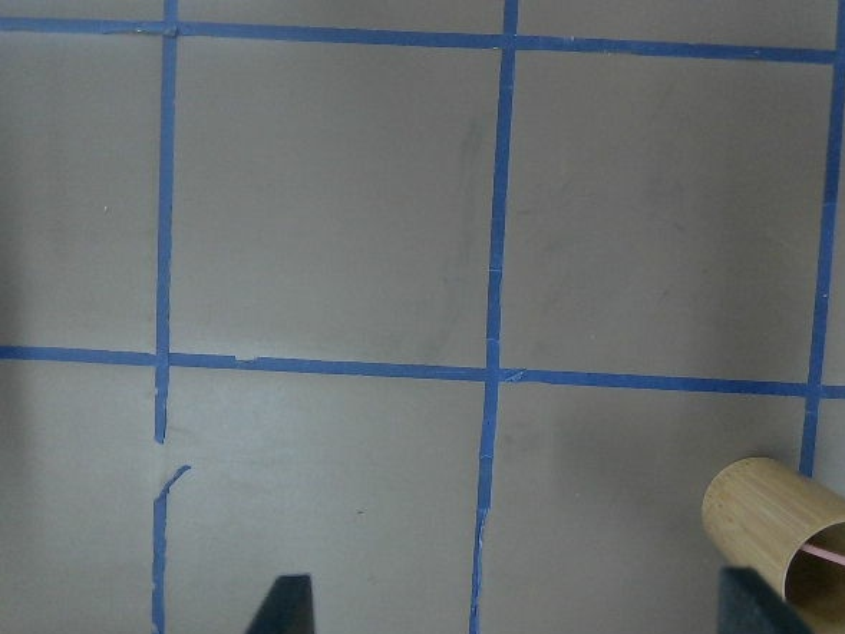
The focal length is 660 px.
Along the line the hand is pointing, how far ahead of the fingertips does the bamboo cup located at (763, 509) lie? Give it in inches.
About 9.9in
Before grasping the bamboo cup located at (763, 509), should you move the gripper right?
Yep
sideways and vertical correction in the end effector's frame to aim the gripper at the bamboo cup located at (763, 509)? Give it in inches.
Right 7.0in, then down 2.7in
